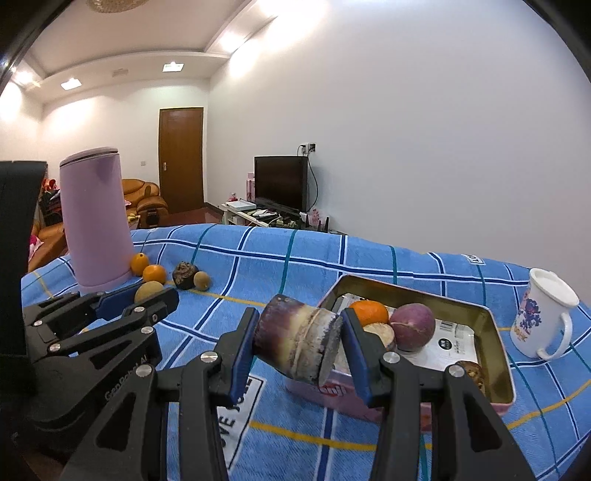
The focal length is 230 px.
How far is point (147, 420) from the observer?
43 millimetres

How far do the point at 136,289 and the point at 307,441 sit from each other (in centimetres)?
17.6

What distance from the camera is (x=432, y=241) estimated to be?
1130 millimetres

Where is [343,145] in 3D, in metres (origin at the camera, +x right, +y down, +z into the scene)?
(0.329, -0.783, 1.471)

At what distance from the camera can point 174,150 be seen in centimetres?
352.8

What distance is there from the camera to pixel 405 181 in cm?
118.1

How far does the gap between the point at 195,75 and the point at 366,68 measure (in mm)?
3848

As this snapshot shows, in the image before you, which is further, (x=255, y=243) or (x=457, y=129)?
(x=457, y=129)

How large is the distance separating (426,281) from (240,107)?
3.18m

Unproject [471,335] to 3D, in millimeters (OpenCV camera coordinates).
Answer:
(222, 102, 214)

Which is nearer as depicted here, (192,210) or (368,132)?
(368,132)

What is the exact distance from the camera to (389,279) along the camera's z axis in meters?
0.30

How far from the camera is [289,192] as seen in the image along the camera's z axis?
6.108ft

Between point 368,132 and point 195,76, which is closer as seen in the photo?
point 368,132

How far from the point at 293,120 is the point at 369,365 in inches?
84.81

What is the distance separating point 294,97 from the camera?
1.73 meters

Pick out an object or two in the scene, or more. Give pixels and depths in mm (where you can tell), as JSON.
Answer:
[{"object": "pink tin", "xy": [494, 334]}, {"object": "purple-and-cream cane chunk", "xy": [297, 342], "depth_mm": 90}, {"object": "purple fruit", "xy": [413, 326], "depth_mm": 188}]

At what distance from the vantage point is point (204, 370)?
6.7cm
